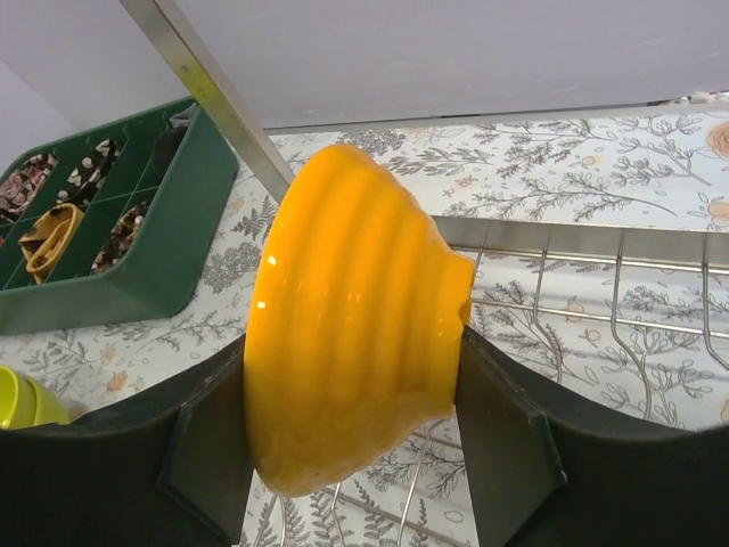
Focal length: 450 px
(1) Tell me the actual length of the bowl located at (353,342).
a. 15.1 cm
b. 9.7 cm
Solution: b
